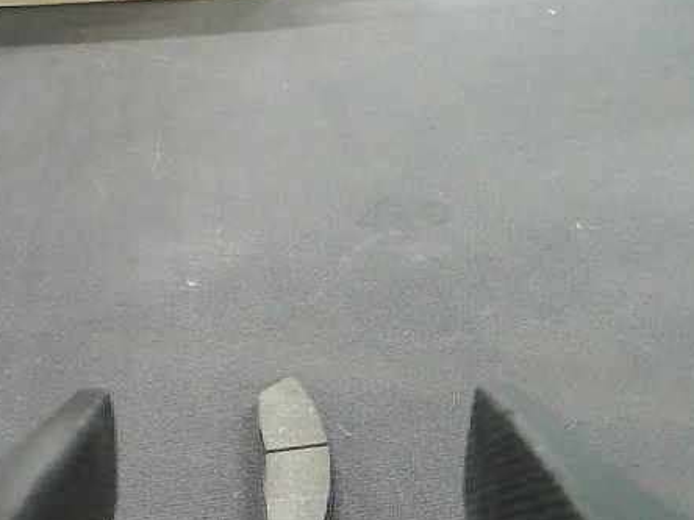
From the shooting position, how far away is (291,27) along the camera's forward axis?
859 mm

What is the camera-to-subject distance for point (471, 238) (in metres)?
0.551

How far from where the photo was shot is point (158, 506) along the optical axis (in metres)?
0.378

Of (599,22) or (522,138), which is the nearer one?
(522,138)

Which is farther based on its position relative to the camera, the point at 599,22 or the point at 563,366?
the point at 599,22

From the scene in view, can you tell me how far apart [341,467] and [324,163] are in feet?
0.980

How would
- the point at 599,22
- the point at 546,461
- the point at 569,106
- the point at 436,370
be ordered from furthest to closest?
1. the point at 599,22
2. the point at 569,106
3. the point at 436,370
4. the point at 546,461

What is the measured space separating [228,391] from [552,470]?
1.170 ft

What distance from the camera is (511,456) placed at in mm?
104

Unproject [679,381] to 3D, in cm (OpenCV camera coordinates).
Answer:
(18.4, 6.8, 44.7)

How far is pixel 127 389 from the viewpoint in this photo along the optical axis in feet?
1.428

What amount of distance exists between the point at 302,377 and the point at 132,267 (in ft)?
0.512

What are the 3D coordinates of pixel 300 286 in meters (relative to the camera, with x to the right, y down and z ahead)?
(-0.030, 0.018, 0.507)

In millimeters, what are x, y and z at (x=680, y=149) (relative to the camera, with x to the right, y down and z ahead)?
(269, -90, 646)

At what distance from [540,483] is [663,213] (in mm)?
523

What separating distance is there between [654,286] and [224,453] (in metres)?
0.293

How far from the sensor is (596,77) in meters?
0.752

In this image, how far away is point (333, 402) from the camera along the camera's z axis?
1.412ft

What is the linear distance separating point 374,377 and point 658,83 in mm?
463

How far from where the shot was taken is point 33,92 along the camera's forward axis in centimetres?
73.3

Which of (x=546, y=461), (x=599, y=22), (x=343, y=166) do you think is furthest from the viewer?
(x=599, y=22)

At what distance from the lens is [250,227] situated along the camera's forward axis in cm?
56.0

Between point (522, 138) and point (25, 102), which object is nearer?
point (522, 138)
